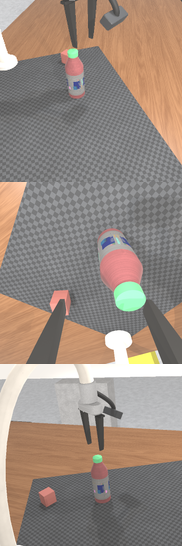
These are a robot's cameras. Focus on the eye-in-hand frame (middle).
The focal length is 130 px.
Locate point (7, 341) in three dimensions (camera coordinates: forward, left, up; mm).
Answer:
(483, 303, -252)

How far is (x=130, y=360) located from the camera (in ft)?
4.229

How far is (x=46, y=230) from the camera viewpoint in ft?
0.844

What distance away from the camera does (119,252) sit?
0.164 meters

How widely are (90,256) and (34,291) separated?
0.181m

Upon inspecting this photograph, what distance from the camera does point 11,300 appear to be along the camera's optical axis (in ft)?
1.199

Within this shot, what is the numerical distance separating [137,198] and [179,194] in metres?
0.069

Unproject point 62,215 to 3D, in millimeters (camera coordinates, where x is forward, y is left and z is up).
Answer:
(241, 52, 105)

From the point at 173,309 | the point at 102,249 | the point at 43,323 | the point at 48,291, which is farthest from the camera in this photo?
the point at 43,323

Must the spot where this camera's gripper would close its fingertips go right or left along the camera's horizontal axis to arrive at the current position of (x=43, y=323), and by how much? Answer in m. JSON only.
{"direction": "left", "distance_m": 0.161}

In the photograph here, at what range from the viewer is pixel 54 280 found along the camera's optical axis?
0.325 metres

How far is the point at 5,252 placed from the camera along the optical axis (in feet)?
0.930

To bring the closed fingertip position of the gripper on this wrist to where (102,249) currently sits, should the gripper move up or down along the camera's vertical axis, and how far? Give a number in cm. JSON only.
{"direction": "up", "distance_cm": 6.1}

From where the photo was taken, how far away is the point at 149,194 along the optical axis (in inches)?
8.75

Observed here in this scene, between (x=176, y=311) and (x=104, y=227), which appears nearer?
(x=104, y=227)

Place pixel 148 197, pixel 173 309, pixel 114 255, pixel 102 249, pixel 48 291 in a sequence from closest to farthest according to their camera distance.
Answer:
pixel 114 255 < pixel 102 249 < pixel 148 197 < pixel 48 291 < pixel 173 309

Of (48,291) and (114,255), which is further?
(48,291)

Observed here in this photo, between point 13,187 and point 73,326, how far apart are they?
38.3 cm

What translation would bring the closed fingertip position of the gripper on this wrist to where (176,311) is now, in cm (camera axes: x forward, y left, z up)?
(27.8, -23.8, -8.6)

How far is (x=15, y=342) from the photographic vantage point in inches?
19.12

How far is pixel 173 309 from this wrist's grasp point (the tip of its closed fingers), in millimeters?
365

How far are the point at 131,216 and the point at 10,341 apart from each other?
0.564 m

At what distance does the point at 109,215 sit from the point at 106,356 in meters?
0.538

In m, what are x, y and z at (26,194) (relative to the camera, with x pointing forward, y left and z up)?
(0.223, 0.109, 0.132)

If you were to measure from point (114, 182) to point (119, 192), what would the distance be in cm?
1.7

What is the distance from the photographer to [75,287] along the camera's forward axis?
33.6 centimetres

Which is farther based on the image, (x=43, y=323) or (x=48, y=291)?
(x=43, y=323)
